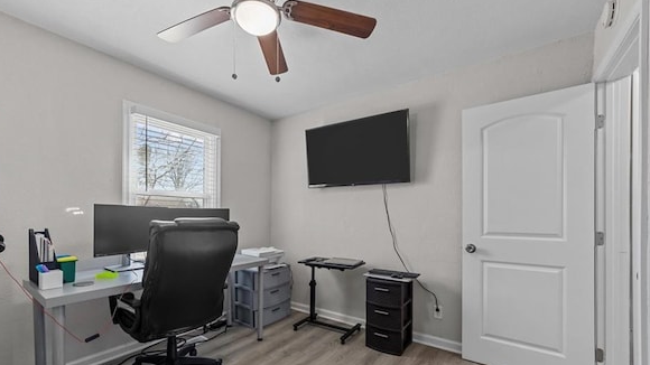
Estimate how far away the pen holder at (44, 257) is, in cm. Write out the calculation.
Endpoints: (36, 230), (37, 285)
Physical size ≈ 33.6 cm
Size in pixels = √((37 - 36)² + (285 - 230)²) = 55 px
Focal length ≈ 290 px
Distance = focal length × physical size / size in pixels = 290 × 33.6 / 55 = 177.2 cm
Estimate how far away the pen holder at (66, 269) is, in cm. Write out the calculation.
Endpoints: (67, 255), (67, 283)
Physical size ≈ 17.7 cm
Size in pixels = 283 - 255 = 28 px
Distance = focal length × physical size / size in pixels = 290 × 17.7 / 28 = 183.3 cm
